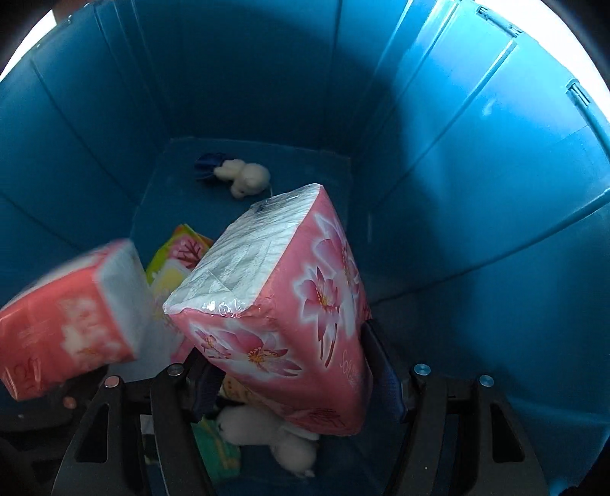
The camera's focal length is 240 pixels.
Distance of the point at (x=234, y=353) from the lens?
roughly 7.0 centimetres
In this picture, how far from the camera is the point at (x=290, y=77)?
roughly 20.6 centimetres
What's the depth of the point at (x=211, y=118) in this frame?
roughly 26.5 centimetres
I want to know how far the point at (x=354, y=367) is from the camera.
roughly 9.4 centimetres
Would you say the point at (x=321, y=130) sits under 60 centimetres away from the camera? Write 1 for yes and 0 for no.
1
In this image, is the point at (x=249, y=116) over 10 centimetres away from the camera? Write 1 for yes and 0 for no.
1
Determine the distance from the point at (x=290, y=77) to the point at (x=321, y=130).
roughly 8.9 centimetres
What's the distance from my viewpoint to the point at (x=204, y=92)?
roughly 22.5 centimetres
